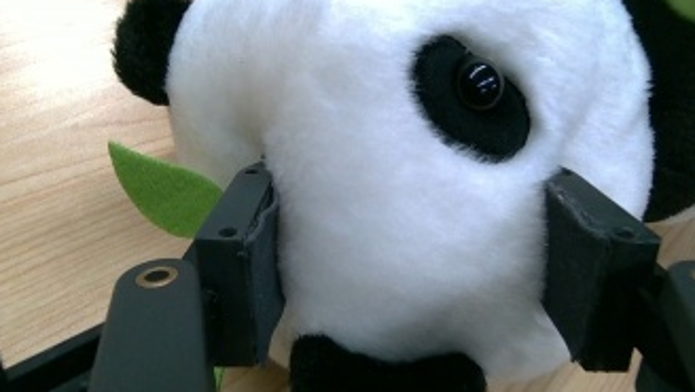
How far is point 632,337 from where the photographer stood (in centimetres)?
7.0

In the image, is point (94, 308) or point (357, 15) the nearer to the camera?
point (357, 15)

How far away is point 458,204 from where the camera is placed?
92mm

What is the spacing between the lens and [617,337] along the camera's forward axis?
7.1 cm

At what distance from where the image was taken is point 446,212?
92 mm

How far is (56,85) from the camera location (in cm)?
17.5

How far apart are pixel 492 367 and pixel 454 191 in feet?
0.14

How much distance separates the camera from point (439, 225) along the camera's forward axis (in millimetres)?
92

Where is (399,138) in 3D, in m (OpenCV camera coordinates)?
(0.010, -0.011, 0.090)

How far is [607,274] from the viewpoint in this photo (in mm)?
67

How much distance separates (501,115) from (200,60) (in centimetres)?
7.7

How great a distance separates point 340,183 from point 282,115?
0.80 inches

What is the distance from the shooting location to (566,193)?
0.260 ft

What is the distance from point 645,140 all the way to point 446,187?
5.5 cm

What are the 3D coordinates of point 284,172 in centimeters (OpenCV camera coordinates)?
(-1.2, -0.5, 8.9)

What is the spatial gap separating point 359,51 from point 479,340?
6.6 centimetres

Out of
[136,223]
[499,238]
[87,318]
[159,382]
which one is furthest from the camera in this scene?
[136,223]

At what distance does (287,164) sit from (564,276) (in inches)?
2.16

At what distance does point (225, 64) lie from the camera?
0.11 metres

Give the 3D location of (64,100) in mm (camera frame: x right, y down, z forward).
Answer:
(-105, -36, 172)

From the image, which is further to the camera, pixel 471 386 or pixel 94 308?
pixel 94 308

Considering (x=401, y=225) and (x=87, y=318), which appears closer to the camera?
(x=401, y=225)

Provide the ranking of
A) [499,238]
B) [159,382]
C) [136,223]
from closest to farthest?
1. [159,382]
2. [499,238]
3. [136,223]
